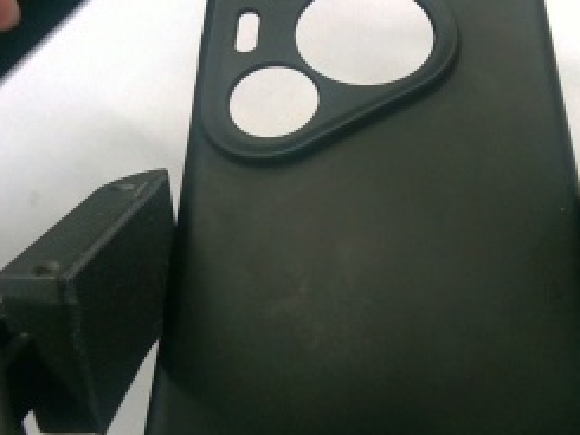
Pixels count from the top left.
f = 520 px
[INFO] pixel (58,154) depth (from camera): 12.5 inches
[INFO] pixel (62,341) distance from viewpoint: 2.7 inches
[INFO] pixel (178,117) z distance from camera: 11.1 inches
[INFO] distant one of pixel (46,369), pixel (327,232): pixel (327,232)
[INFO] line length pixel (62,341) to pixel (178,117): 9.0 inches
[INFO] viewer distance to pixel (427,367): 3.2 inches
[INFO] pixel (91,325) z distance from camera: 2.7 inches
